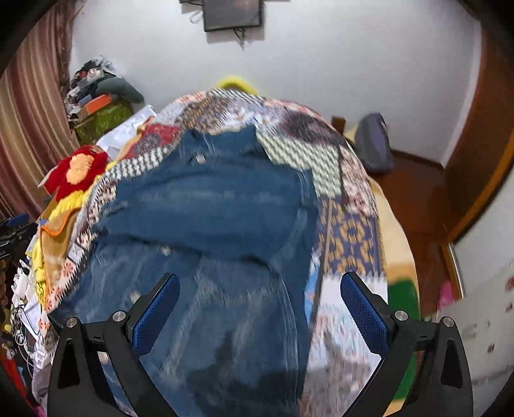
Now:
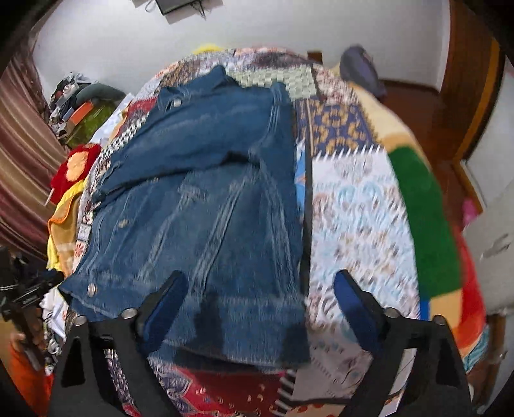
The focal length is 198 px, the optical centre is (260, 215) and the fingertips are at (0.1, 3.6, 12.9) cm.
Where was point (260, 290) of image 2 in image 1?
[271, 398]
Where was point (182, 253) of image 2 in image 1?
[203, 356]
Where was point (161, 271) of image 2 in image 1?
[185, 370]
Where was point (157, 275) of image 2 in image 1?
[183, 372]
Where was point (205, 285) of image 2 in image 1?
[225, 388]
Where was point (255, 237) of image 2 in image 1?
[270, 354]
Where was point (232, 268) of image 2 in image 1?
[248, 376]
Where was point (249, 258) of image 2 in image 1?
[262, 368]
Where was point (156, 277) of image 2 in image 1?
[183, 374]
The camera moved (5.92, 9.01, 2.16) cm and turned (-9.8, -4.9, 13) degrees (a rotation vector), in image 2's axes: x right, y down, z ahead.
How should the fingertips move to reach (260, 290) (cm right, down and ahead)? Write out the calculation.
In image 1: (271, 398)
Lens distortion: too large to triangulate
Depth by eye ~ 13.5 cm
Right of the camera ~ 0.0 cm
Down from the camera ~ 5.4 cm
From the fingertips = (right, down, depth) - fingertips = (0.0, 5.4, 13.5) - (0.1, 3.6, 12.9) = (-0.1, 1.8, 0.6) cm
Would the fingertips close on that exact spot? no
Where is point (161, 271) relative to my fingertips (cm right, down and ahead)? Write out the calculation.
In image 1: (185, 370)
Lens distortion: noticeable, but triangulation still works here
With the camera's turn undone = (185, 370) rotated by (9.8, 4.9, -13) degrees = (239, 328)
Shift in x = 239 - 161 = 78 px
Pixels from centre = 239 - 260 = -21 px
Depth = (focal length * move right - pixels from centre * move ahead) / shift = (198 * 5.92 - (-21) * 2.16) / 78 = (1172.16 - (-45.36)) / 78 = 1217.52 / 78 = 15.6 cm
Right of the camera ~ -8.9 cm
Down from the camera ~ 5.1 cm
From the fingertips = (right, down, depth) - fingertips = (-8.9, 5.1, 15.6) - (0.1, 3.6, 12.9) = (-9.0, 1.5, 2.7) cm
Would the fingertips close on that exact spot? no
